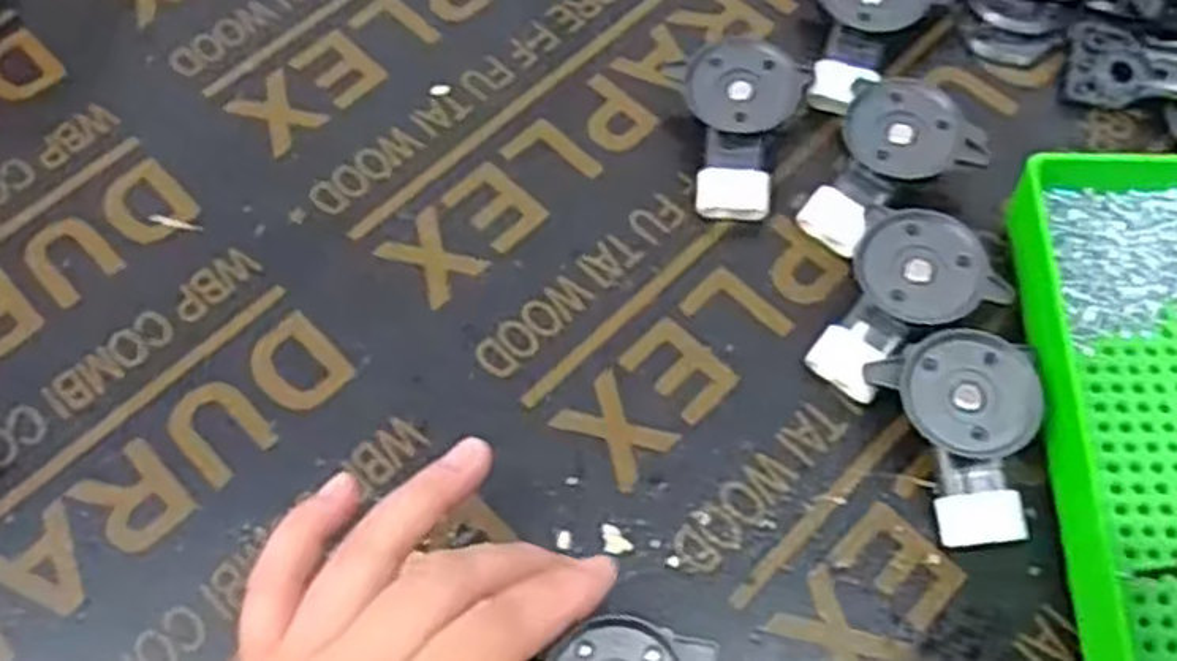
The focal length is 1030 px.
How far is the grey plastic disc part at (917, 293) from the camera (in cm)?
36.3
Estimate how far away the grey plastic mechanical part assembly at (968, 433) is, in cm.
34.2
